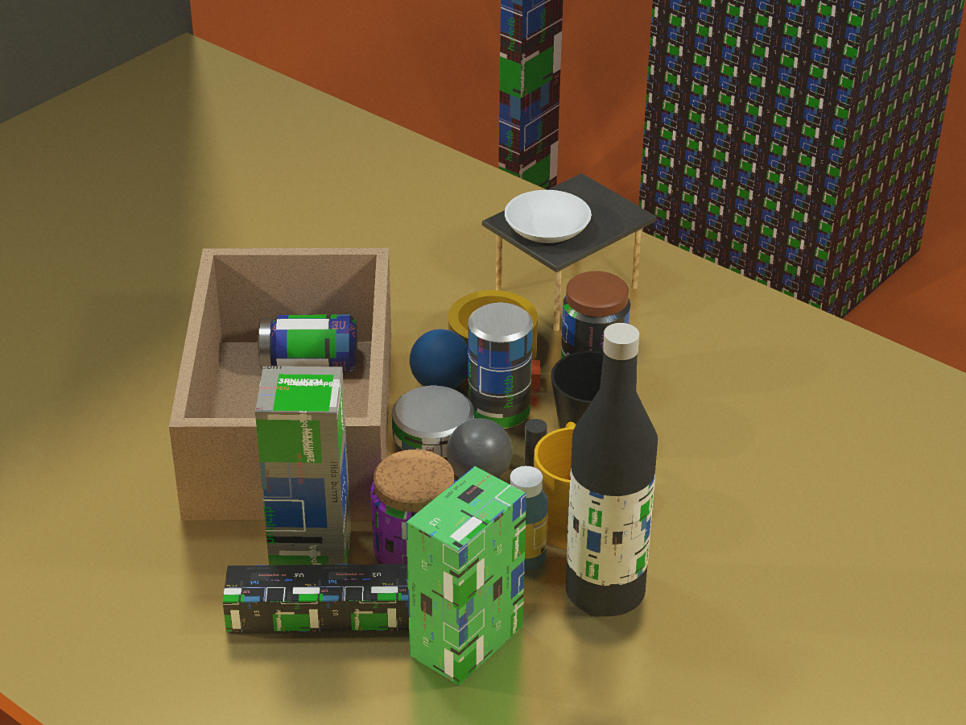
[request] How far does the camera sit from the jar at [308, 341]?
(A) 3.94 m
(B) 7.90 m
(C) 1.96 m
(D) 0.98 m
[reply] C
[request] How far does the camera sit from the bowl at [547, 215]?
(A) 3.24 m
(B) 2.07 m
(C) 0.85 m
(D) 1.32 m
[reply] B
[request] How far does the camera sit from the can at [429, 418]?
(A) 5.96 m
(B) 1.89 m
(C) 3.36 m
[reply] B
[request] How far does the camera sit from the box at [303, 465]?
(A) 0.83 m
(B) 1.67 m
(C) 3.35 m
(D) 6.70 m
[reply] B
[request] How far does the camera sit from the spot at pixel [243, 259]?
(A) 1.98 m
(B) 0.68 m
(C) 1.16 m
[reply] A
